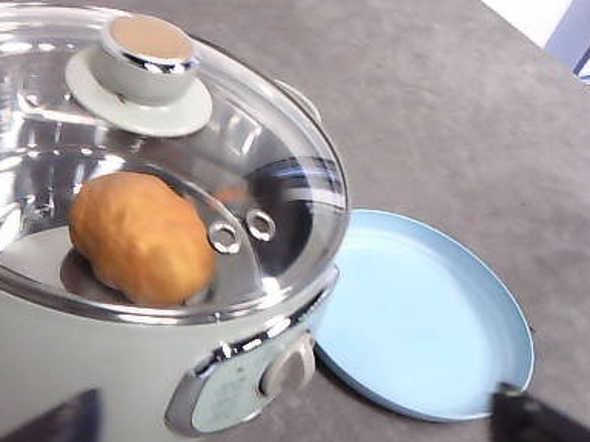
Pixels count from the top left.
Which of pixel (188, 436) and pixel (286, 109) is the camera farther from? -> pixel (286, 109)
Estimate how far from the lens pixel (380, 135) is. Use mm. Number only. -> 727
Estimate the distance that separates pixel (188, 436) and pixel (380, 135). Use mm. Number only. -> 454
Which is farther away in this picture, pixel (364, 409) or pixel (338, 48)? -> pixel (338, 48)
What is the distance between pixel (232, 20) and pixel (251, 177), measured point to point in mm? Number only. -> 399
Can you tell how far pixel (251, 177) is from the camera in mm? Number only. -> 453
